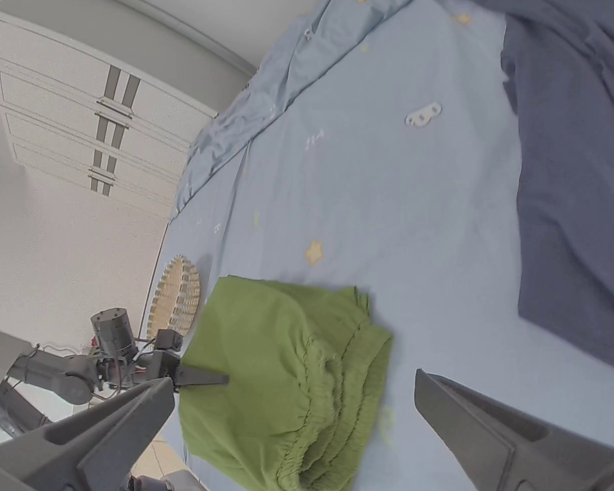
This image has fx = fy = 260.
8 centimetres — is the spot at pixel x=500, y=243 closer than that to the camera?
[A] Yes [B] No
[B]
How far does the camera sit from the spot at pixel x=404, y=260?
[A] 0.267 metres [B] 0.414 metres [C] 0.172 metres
[A]
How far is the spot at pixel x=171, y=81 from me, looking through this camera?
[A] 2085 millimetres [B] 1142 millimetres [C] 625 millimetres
[B]
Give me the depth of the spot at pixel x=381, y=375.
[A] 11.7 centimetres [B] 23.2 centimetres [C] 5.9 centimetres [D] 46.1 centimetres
[B]
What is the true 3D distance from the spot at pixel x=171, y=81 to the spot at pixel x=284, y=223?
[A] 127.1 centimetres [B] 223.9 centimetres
[A]
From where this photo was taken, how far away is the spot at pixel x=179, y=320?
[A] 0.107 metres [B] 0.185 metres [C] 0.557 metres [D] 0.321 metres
[C]
